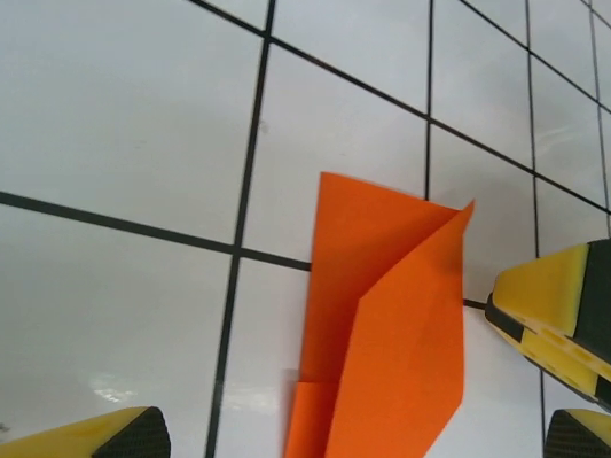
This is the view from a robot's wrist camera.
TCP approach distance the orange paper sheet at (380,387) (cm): 8.5
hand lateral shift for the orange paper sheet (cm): 1.1 right
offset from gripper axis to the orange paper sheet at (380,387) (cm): 1.1 right / 6.4 down
